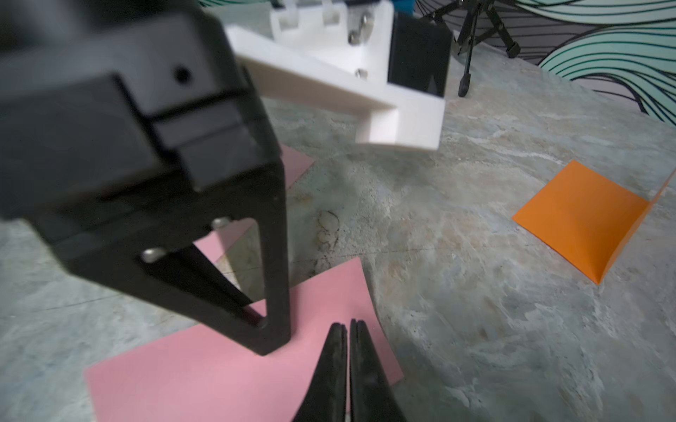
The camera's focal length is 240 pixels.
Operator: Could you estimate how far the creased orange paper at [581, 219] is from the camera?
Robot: 17.9 cm
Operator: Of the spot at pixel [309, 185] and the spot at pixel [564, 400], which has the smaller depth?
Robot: The spot at pixel [564, 400]
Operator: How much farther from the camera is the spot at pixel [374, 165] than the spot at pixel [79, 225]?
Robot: 13.5 cm
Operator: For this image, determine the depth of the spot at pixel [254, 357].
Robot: 11.0 cm
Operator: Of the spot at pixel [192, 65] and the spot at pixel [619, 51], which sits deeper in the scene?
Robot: The spot at pixel [619, 51]
